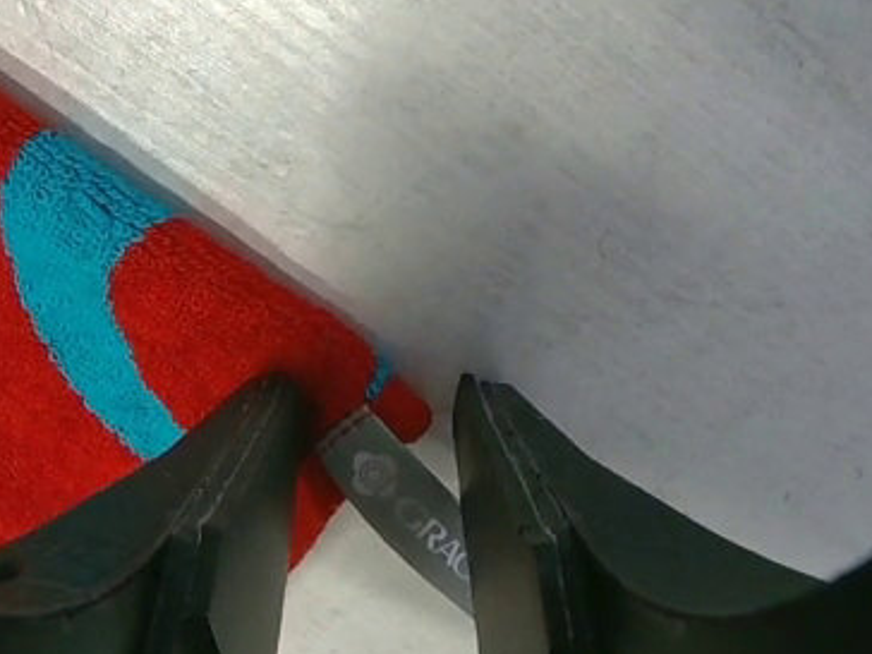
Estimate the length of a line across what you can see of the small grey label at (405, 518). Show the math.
Actual span ~ 1.3 cm
Edges: (384, 540), (442, 482)
Span in pixels = sqrt((442 - 384)**2 + (540 - 482)**2) = 82 px
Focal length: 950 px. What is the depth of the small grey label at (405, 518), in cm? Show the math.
Distance = focal length * actual span / span in pixels = 950 * 1.3 / 82 = 15.1 cm
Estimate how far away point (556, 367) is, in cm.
14.4
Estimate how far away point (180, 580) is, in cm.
6.8
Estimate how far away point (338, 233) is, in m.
0.140
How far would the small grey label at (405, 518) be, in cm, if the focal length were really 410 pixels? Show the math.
Distance = focal length * actual span / span in pixels = 410 * 1.3 / 82 = 6.5 cm
